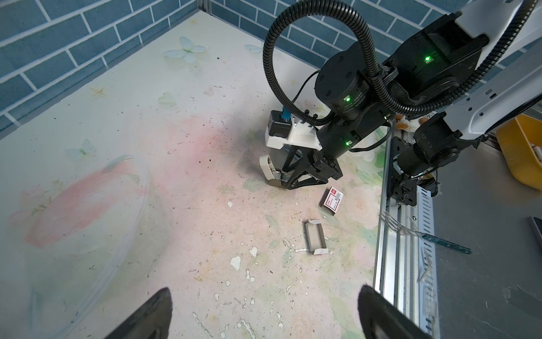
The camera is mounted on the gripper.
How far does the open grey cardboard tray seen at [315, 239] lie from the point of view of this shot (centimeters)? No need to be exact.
About 37cm.
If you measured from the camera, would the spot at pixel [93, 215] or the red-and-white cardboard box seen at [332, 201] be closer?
The spot at pixel [93, 215].
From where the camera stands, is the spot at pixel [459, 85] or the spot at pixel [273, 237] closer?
The spot at pixel [459, 85].
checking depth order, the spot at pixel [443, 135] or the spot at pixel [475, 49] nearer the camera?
The spot at pixel [475, 49].
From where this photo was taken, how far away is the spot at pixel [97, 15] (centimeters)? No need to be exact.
About 41cm.
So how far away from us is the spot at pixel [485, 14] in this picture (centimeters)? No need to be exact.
About 19cm.
